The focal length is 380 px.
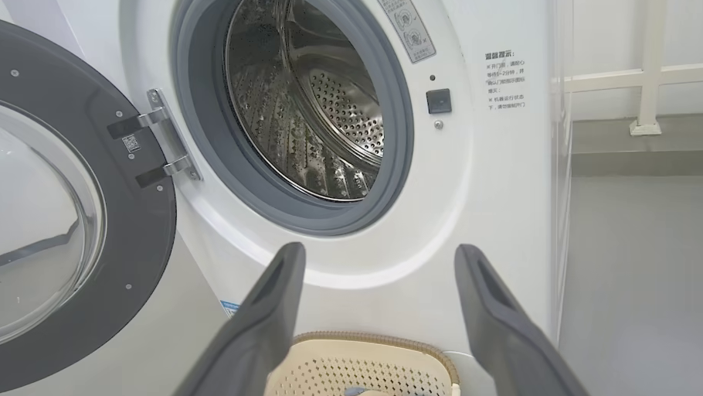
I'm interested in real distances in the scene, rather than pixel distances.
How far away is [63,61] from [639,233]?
41.45 inches

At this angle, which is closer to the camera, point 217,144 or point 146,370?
point 217,144

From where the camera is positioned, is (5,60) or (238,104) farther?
(238,104)

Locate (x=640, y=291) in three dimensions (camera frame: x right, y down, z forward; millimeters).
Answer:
(528, 171, 658)

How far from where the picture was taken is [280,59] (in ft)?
2.610

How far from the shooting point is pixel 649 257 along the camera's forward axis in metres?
0.725

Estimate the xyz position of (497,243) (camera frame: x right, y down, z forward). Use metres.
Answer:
(0.149, 0.046, 0.383)

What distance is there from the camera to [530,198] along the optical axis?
0.344 meters

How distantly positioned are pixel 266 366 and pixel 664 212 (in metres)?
1.052

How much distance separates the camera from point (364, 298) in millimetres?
530

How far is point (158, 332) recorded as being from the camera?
93.6cm

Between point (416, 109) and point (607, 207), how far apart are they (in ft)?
2.554

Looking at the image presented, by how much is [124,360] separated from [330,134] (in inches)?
27.21

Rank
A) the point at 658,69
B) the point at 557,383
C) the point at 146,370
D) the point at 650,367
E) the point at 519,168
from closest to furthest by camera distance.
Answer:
the point at 557,383
the point at 519,168
the point at 650,367
the point at 146,370
the point at 658,69

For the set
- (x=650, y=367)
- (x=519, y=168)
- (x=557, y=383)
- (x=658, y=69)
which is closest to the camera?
(x=557, y=383)

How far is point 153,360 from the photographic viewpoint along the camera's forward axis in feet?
2.789

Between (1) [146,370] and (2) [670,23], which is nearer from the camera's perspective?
(1) [146,370]

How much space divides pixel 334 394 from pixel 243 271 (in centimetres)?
25.7

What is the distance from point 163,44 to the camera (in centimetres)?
50.0

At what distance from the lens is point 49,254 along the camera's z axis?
0.495 m

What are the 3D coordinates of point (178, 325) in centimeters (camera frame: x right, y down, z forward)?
(-42.8, 31.3, 93.4)

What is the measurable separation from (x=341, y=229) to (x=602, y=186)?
2.754 ft

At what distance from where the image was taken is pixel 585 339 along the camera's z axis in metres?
0.605
